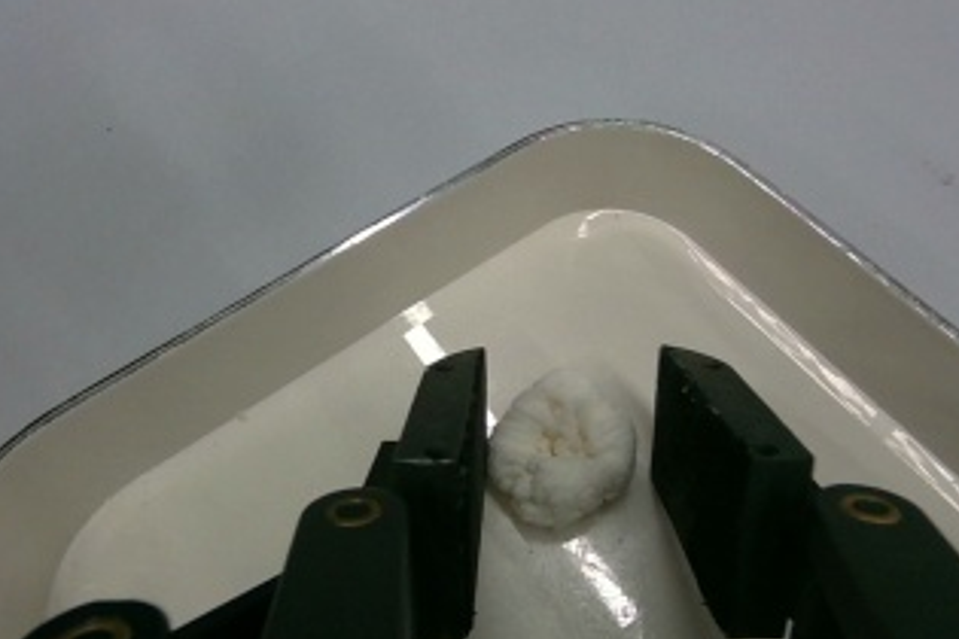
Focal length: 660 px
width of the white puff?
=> About 21 mm across.
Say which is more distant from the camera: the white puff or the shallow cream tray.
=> The shallow cream tray is further away.
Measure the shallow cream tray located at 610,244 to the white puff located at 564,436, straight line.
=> About 50 mm, straight-line.
